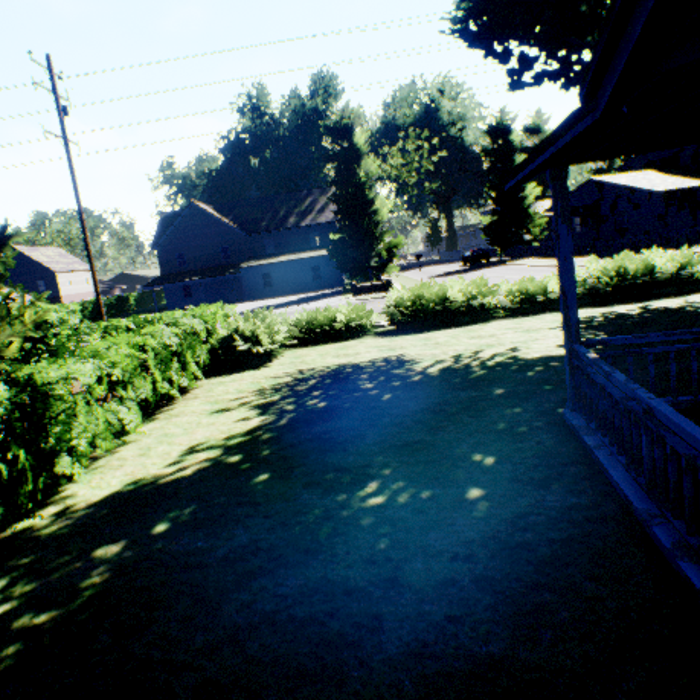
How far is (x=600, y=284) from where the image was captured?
17306 mm

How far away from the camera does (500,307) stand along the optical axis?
17.2 metres

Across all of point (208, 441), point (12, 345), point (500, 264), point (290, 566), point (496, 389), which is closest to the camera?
point (290, 566)

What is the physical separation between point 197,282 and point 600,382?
5239cm

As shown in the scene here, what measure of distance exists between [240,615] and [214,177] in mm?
66953

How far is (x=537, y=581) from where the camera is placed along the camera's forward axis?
164 inches

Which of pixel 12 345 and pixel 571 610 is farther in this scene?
pixel 12 345

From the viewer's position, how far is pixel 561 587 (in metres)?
4.07

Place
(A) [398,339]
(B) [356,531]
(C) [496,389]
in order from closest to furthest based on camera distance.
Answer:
(B) [356,531]
(C) [496,389]
(A) [398,339]

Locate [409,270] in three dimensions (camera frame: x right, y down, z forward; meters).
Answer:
(7.55, -10.41, 63.12)

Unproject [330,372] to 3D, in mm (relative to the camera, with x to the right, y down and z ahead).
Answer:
(-539, 557, 12529)

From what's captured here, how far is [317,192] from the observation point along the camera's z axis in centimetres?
5598

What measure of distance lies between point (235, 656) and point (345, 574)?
1.17 m

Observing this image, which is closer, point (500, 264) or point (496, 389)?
point (496, 389)

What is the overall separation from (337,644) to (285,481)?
300cm

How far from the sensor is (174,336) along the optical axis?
11813 millimetres

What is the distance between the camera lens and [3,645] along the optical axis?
4.20 meters

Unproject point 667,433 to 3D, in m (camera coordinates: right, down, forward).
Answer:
(2.65, 0.69, 4.26)

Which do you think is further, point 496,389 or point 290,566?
point 496,389

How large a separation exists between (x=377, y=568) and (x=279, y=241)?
50812 millimetres

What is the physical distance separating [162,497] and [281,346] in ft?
35.2

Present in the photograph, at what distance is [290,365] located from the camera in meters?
14.2

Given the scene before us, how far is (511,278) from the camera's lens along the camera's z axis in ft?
102
